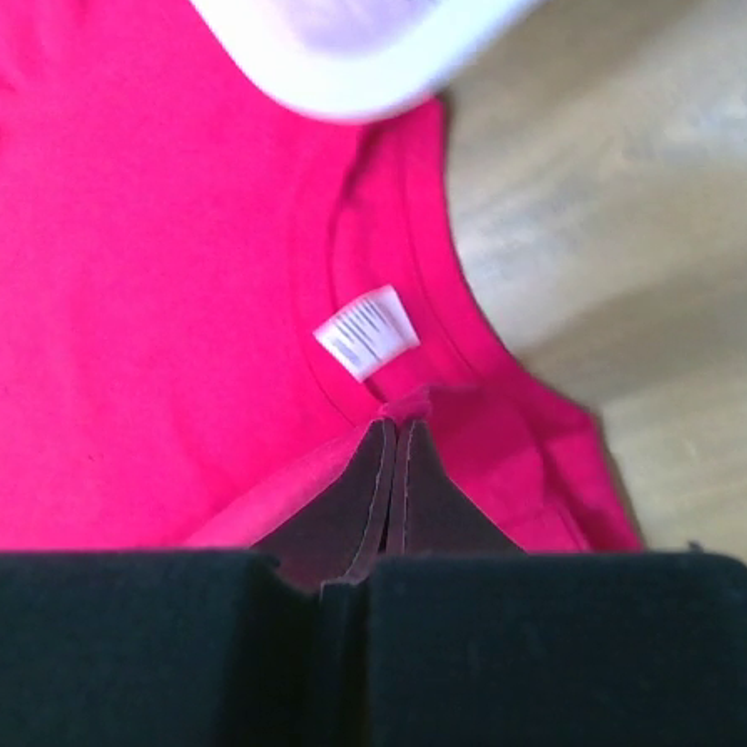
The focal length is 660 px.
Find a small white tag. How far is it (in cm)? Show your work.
Position in the image: (373, 330)
Endpoints: (349, 305), (386, 363)
Apparent size = √((386 - 349)² + (363 - 305)²) = 69 px
Actual size ≈ 2.7 cm
Depth = focal length × actual size / apparent size = 660 × 2.7 / 69 = 25.8 cm
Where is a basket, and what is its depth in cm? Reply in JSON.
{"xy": [346, 32], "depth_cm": 16.3}
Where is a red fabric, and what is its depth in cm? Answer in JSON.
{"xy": [124, 249], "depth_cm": 32.2}
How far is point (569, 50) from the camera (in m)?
0.226
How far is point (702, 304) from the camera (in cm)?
22.7
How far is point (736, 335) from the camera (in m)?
0.225
